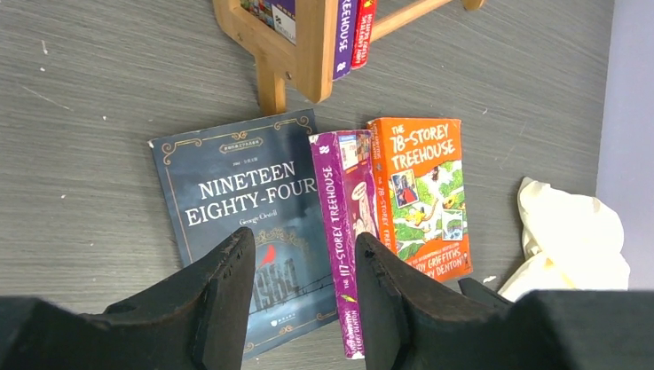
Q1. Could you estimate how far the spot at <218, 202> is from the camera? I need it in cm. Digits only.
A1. 32.9

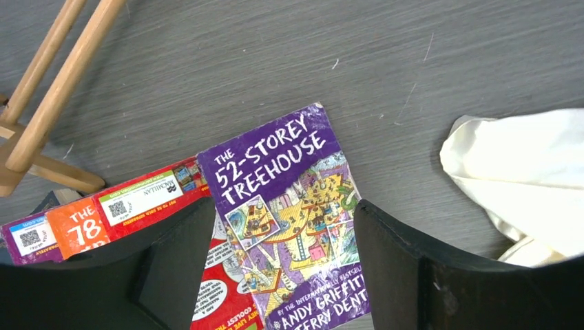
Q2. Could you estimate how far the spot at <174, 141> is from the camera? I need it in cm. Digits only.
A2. 34.5

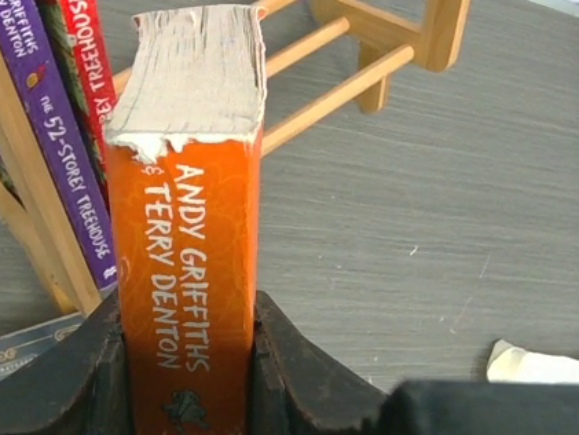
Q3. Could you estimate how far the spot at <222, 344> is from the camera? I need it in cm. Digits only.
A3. 10.3

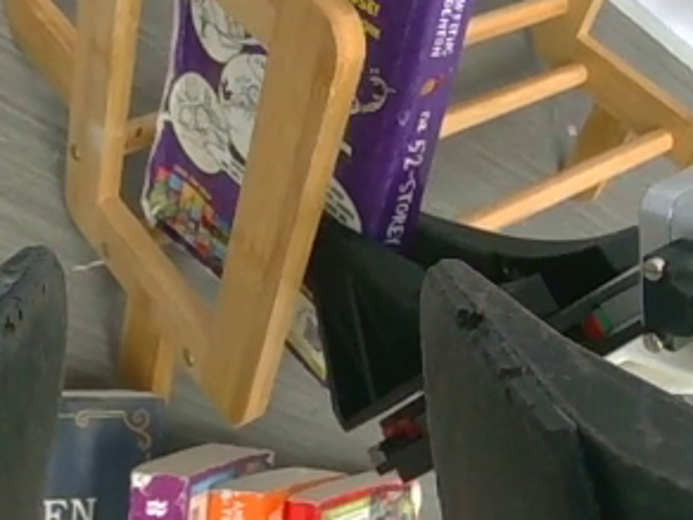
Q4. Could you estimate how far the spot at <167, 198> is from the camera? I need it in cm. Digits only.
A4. 45.2

